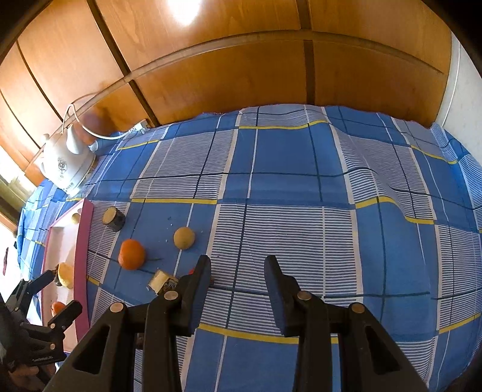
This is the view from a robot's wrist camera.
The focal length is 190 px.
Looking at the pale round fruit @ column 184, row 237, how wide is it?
1.0 in

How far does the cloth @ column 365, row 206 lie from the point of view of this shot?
7.1 in

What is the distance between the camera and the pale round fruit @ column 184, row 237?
8.2 in

